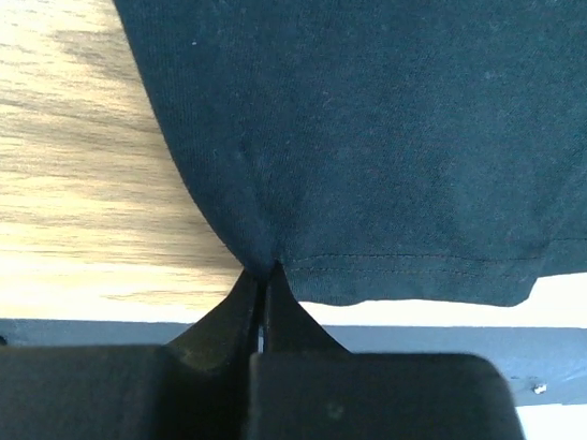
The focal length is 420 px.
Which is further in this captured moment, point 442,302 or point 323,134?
point 442,302

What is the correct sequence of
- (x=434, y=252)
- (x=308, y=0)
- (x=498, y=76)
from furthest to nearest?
(x=434, y=252) > (x=498, y=76) > (x=308, y=0)

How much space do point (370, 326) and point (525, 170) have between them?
101 mm

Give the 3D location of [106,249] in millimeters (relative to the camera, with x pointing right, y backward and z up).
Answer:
(-60, -133, -9)

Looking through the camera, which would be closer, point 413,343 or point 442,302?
point 442,302

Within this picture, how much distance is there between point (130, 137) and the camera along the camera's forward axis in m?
0.103

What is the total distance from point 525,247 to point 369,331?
0.258 feet

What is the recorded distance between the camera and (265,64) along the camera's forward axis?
0.099 meters

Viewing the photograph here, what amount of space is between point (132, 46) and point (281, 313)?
66 millimetres

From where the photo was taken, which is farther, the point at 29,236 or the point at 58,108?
the point at 29,236

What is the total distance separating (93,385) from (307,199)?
0.104 metres

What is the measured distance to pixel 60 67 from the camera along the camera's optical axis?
3.41 inches

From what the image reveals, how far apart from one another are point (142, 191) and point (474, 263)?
0.423ft

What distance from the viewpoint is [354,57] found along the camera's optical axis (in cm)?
10.0

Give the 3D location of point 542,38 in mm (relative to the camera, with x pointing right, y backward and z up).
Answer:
(61, -104, 45)

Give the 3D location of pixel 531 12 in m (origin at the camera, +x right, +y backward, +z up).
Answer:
(0.055, -0.098, 0.048)

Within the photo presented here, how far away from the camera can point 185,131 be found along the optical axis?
4.09 inches

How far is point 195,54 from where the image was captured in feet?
0.299

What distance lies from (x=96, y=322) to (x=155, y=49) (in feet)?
0.394

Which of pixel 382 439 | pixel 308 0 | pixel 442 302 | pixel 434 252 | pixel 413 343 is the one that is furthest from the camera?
pixel 413 343

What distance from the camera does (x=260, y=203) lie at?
129mm

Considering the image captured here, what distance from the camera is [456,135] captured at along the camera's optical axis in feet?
0.399

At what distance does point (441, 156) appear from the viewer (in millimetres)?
126
